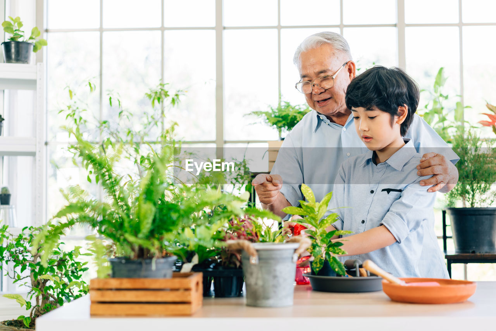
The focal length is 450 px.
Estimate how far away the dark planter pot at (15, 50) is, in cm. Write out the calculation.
Edges: (1, 44), (33, 44)
Real span parallel to the image plane ≈ 21.0 cm
Span in the image = 33 − 1 = 32 px
Distance from the camera = focal length × real span / span in the image = 450 × 21.0 / 32 = 295.3 cm
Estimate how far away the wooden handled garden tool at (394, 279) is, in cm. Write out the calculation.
Edges: (364, 261), (439, 285)
Real span parallel to the image plane ≈ 18.6 cm
Span in the image = √((439 − 364)² + (285 − 261)²) = 79 px
Distance from the camera = focal length × real span / span in the image = 450 × 18.6 / 79 = 105.9 cm
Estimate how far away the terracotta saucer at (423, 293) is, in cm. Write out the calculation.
Edges: (382, 290), (475, 290)
Real span parallel to the image plane ≈ 20.5 cm
Span in the image = 475 − 382 = 93 px
Distance from the camera = focal length × real span / span in the image = 450 × 20.5 / 93 = 99.2 cm
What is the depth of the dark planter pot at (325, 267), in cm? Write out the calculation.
Edges: (310, 272), (336, 272)
Real span parallel to the image plane ≈ 7.1 cm
Span in the image = 336 − 310 = 26 px
Distance from the camera = focal length × real span / span in the image = 450 × 7.1 / 26 = 122.9 cm
